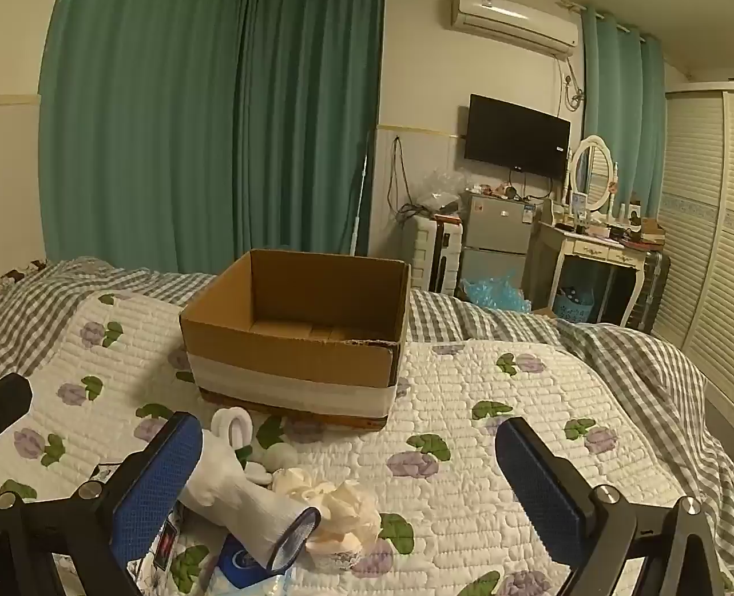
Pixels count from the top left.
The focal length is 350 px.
Along the camera's viewing axis, the blue tissue packet @ [248, 588] is 158 mm out.
Of the two, the open cardboard box @ [294, 343] and the small fridge @ [494, 240], the one nearest the camera is the open cardboard box.
Comparing the white plush rabbit @ [237, 480] and the dressing table @ [597, 251], the more distant object is the dressing table.
The white plush rabbit @ [237, 480] and the cream fabric flower @ [345, 508] are 74 mm apart.
Seen from the camera, the cream fabric flower @ [345, 508] lies at a depth of 199 mm.
In this image, the depth of the point at [272, 395] is roughly 312 mm.
Relative to the camera, the point at [507, 268] sits at a depth of 1814 mm.
